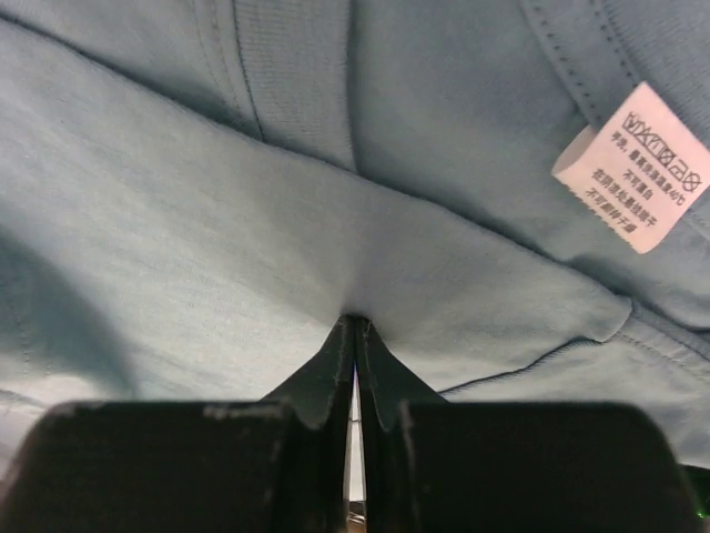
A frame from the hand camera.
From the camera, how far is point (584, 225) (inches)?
4.1 inches

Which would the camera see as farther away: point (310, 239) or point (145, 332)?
Point (145, 332)

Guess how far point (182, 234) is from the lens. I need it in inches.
5.0 inches

